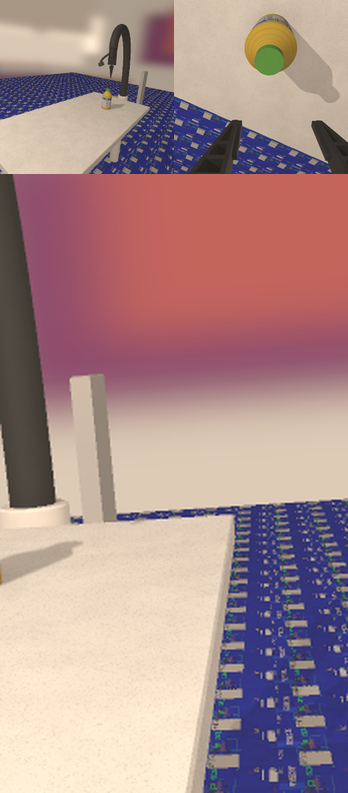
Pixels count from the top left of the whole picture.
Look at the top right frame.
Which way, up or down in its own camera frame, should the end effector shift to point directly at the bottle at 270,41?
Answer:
up
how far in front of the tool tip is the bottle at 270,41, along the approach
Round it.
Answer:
10 cm
